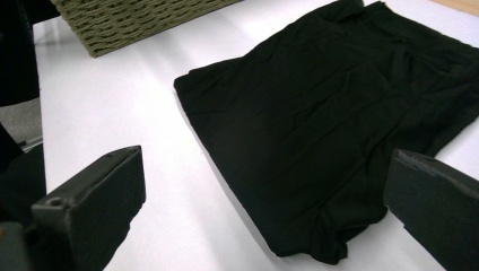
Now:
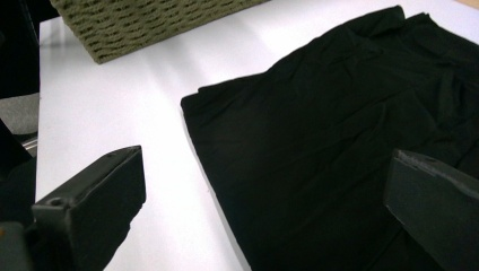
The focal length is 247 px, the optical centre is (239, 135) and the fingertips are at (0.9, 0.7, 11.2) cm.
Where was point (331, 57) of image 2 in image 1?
[303, 38]
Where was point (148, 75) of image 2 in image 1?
[142, 64]
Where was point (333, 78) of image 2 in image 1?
[306, 55]
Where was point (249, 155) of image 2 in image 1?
[236, 119]
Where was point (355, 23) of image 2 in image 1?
[322, 10]
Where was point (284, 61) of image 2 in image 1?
[263, 44]
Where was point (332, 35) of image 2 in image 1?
[304, 21]
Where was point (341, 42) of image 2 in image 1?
[312, 26]
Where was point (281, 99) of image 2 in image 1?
[262, 75]
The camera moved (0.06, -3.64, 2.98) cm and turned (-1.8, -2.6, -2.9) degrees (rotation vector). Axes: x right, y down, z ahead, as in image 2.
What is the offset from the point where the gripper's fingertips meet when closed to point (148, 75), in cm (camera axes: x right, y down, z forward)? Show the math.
Same point in image 1: (142, 64)
Lens distortion: small
Without the rotation = (142, 64) rotated by (1.8, 2.6, 2.9) degrees = (158, 52)
Shift in y = 52 - 75 = -23 px
Pixels from centre = 52 - 135 = -83 px
Depth = (focal length * move down - pixels from centre * move ahead) / shift = (247 * (-3.64) - (-83) * 2.98) / (-23) = (-899.08 - (-247.34)) / (-23) = -651.74 / (-23) = 28.3 cm
Right of the camera = (x - centre x) * depth / focal length = (148 - 239) * 28.3 / 247 = -10.4 cm
Down from the camera = (y - centre y) * depth / focal length = (75 - 135) * 28.3 / 247 = -6.9 cm
From the fingertips = (right, down, depth) - fingertips = (-10.4, -6.9, 28.3) - (0.9, 0.7, 11.2) = (-11.3, -7.6, 17.1) cm
Between the fingers? no
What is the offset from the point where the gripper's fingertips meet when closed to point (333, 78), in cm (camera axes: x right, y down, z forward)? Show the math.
Same point in image 1: (306, 55)
Lens distortion: small
Without the rotation = (306, 55) rotated by (1.8, 2.6, 2.9) degrees = (323, 49)
Shift in y = 49 - 78 = -29 px
Pixels from centre = 49 - 135 = -86 px
Depth = (focal length * move down - pixels from centre * move ahead) / shift = (247 * (-3.64) - (-86) * 2.98) / (-29) = (-899.08 - (-256.28)) / (-29) = -642.8 / (-29) = 22.2 cm
Right of the camera ≈ 8.6 cm
Down from the camera ≈ -5.2 cm
From the fingertips = (right, down, depth) - fingertips = (8.6, -5.2, 22.2) - (0.9, 0.7, 11.2) = (7.7, -5.9, 11.0) cm
Between the fingers? no
